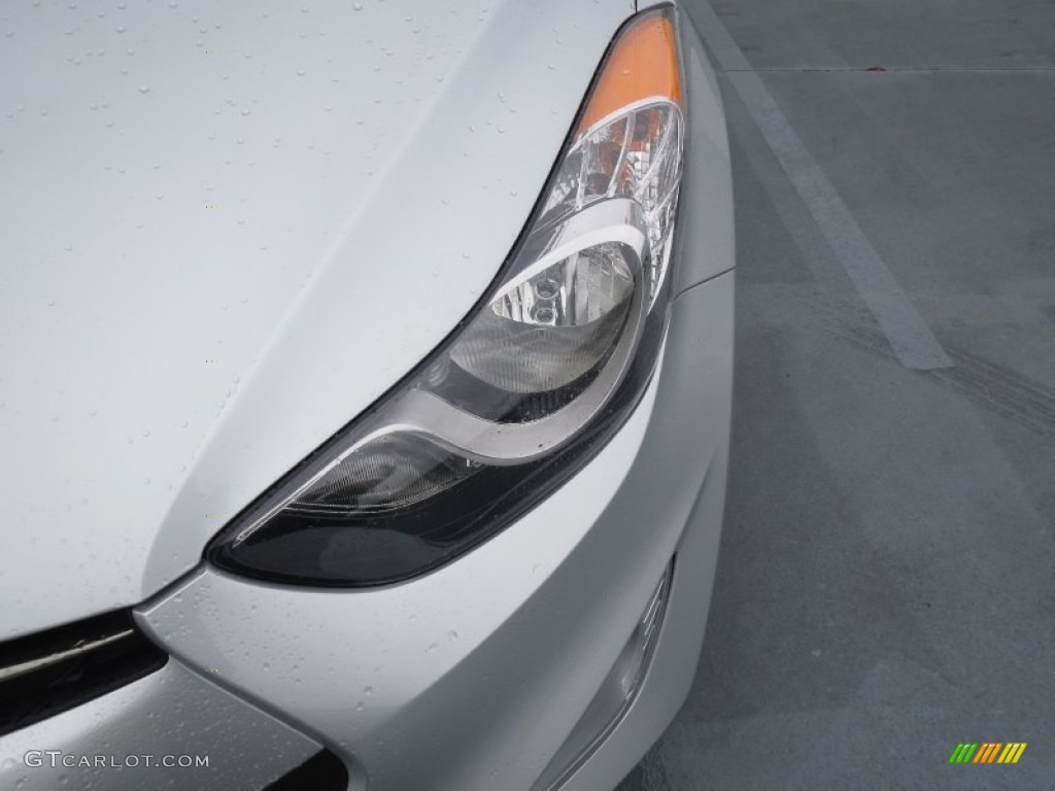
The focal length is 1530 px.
The estimated distance from the clear headlight cover at (x=507, y=358) to the surface at (x=377, y=84) is 0.30 m.
The distance from the camera to the clear headlight cover is 1.39 m.
In this image, the depth of the surface at (x=137, y=44) is roughly 1.52 m.
From the lens, the surface at (x=27, y=199) is about 1.40 m away.
